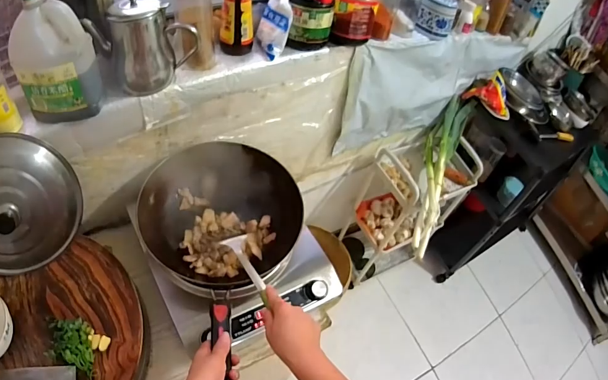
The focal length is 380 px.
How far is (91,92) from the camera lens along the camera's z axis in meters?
0.546

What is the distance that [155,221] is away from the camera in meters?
0.675

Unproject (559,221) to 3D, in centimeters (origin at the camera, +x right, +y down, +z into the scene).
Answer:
(144.4, 9.7, 177.9)

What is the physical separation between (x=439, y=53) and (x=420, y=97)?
15.3 centimetres

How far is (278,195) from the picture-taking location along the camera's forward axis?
30.83 inches

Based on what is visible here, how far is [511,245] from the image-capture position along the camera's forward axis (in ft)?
5.938

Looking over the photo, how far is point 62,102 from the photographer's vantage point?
20.84 inches

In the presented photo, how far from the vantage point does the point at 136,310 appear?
630 mm

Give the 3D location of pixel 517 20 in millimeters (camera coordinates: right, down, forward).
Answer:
(773, -616, 1096)

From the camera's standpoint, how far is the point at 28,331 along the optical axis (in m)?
0.550

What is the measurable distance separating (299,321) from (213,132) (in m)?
0.451

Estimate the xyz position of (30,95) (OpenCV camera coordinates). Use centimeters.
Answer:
(-44.6, -18.4, 51.3)

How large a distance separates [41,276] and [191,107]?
1.508 feet

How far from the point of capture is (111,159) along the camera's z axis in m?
0.683

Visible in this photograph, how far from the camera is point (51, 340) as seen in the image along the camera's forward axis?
54.6 cm
